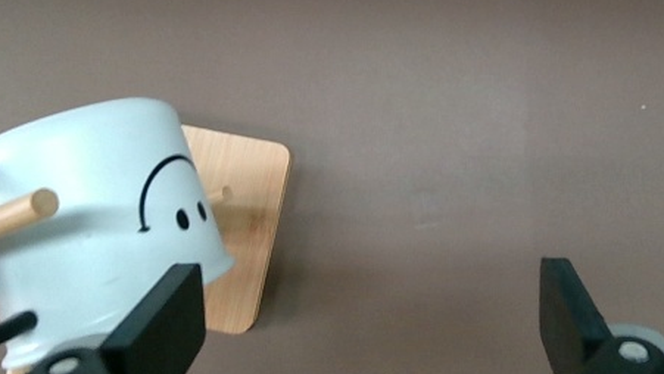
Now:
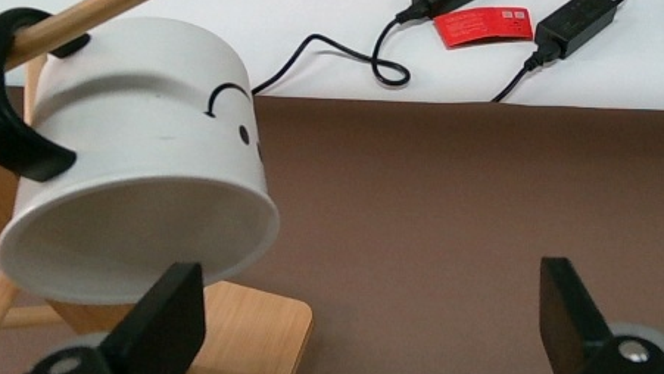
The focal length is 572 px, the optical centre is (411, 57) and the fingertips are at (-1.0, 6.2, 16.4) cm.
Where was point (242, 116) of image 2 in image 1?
[177, 197]
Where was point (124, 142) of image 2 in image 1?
[75, 297]
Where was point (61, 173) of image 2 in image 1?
[29, 331]
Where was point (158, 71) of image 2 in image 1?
[79, 205]
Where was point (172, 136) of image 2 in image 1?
[116, 276]
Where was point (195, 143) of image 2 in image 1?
[139, 273]
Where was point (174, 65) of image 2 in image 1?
[92, 190]
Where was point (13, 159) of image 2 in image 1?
out of view
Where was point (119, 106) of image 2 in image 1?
[56, 257]
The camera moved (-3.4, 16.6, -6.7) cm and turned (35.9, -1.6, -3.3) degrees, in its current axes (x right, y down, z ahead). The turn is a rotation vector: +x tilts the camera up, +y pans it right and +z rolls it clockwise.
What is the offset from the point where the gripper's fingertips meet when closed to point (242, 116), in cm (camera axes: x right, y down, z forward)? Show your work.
In image 1: (177, 197)
Lens distortion: small
With the camera's turn undone = (177, 197) rotated by (-35.9, 1.6, 3.3) degrees = (64, 697)
Shift in y = 697 - 116 = 581 px
Pixels from centre = 697 - 57 = 640 px
Depth = (focal length × move down - pixels from centre × move ahead) / shift = (572 × 16.6 - 640 × (-6.7)) / 581 = (9495.2 - (-4288)) / 581 = 13783.2 / 581 = 23.7 cm
Right of the camera = (x - centre x) × depth / focal length = (242 - 411) × 23.7 / 572 = -7.0 cm
Down from the camera = (y - centre y) × depth / focal length = (116 - 57) × 23.7 / 572 = 2.4 cm
Offset = (right, down, depth) - fingertips = (-7.0, 2.4, 23.7) - (-1.0, 6.2, 16.4) = (-6.0, -3.8, 7.3) cm
If I closed now, would that point be between the fingertips? no
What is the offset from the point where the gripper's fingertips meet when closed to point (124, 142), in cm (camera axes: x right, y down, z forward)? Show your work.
In image 1: (75, 297)
Lens distortion: small
With the camera's turn undone = (75, 297) rotated by (-35.9, 1.6, 3.3) degrees = (-175, 929)
Shift in y = 929 - 142 = 787 px
Pixels from centre = 929 - 57 = 872 px
Depth = (focal length × move down - pixels from centre × move ahead) / shift = (572 × 16.6 - 872 × (-6.7)) / 787 = (9495.2 - (-5842.4)) / 787 = 15337.6 / 787 = 19.5 cm
Right of the camera = (x - centre x) × depth / focal length = (124 - 411) × 19.5 / 572 = -9.8 cm
Down from the camera = (y - centre y) × depth / focal length = (142 - 57) × 19.5 / 572 = 2.9 cm
Offset = (right, down, depth) - fingertips = (-9.8, 2.9, 19.5) - (-1.0, 6.2, 16.4) = (-8.8, -3.3, 3.1) cm
If I closed now, would that point be between the fingertips? no
